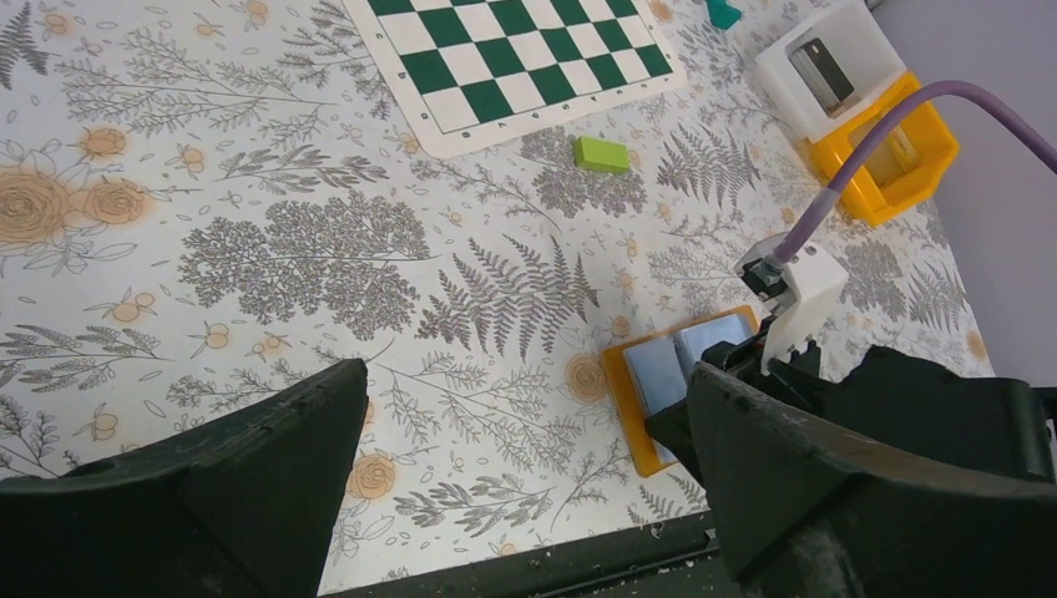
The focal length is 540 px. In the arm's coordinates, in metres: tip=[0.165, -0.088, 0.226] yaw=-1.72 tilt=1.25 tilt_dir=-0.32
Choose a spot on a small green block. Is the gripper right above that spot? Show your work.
Small green block: pixel (600, 155)
Going straight down, the gripper lands at: (373, 437)
Error right in the image ≈ 0.171 m
Error up in the image ≈ 0.249 m
Image right, in the arm's axes = (cos(yaw), sin(yaw)) = (cos(-1.72), sin(-1.72)) = (-0.149, -0.989)
Image up, in the arm's axes = (-sin(yaw), cos(yaw)) = (0.989, -0.149)
Move = error right × image right + error up × image up = 0.171 × (-0.149, -0.989) + 0.249 × (0.989, -0.149) = (0.221, -0.206) m
Goal = tip + move = (0.165, -0.088) + (0.221, -0.206) = (0.386, -0.294) m
Distance to move = √(0.221² + (-0.206)²) = 0.302 m
Lined up (within 0.02 m)? 0.302 ≥ 0.02, so no
